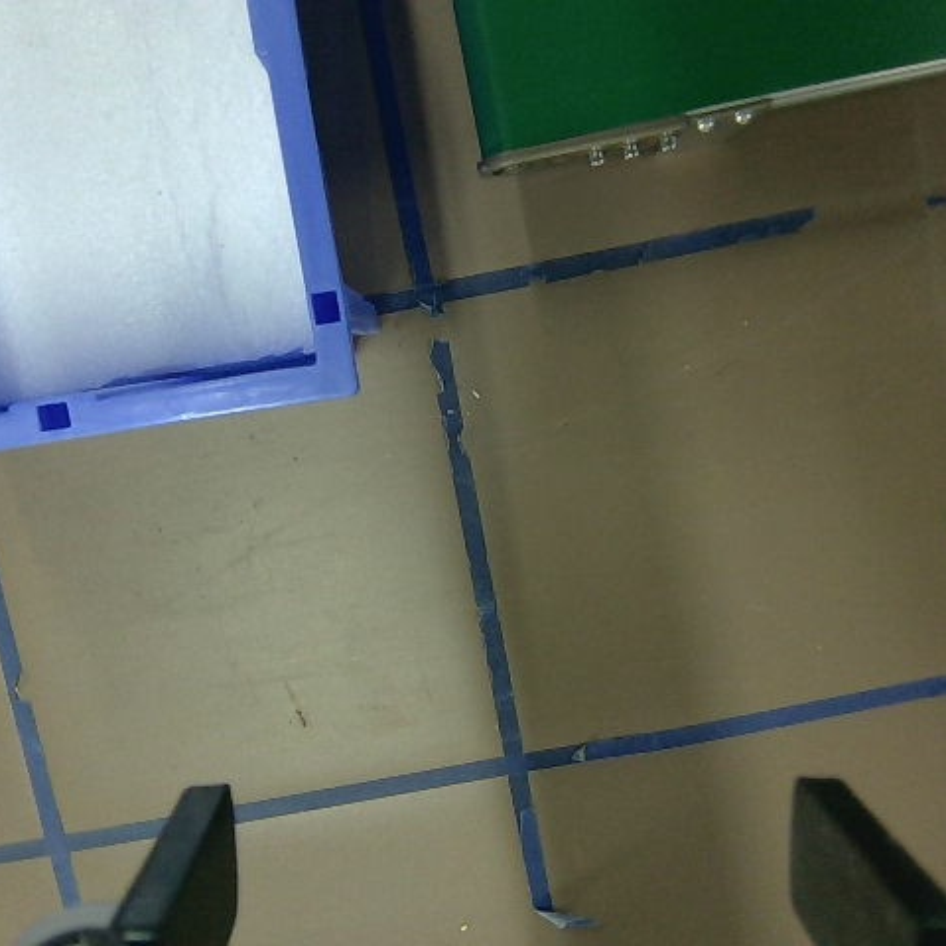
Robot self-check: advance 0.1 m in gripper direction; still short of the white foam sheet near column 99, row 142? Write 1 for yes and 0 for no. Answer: 1
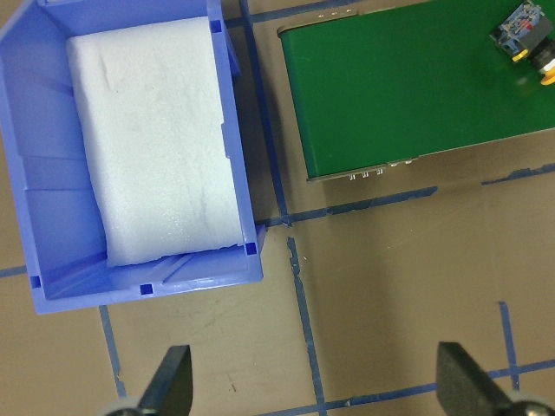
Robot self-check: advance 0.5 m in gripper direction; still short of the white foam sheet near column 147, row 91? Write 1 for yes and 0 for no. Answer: 0
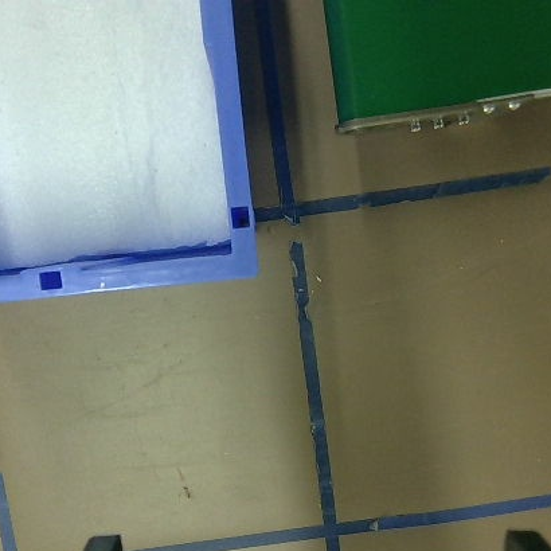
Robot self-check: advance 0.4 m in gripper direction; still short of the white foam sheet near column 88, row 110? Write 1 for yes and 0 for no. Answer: 0
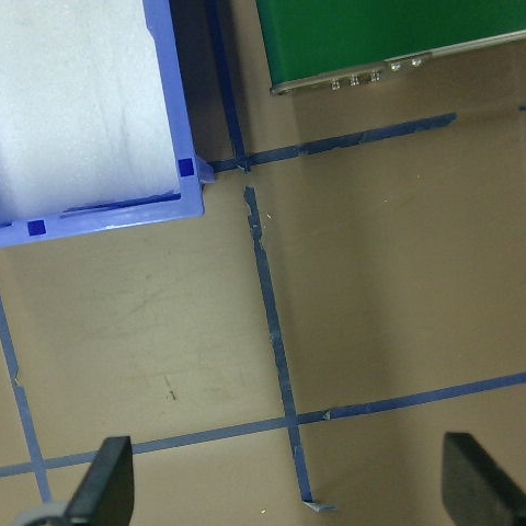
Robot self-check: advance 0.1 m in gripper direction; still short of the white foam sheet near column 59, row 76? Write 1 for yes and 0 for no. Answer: 1
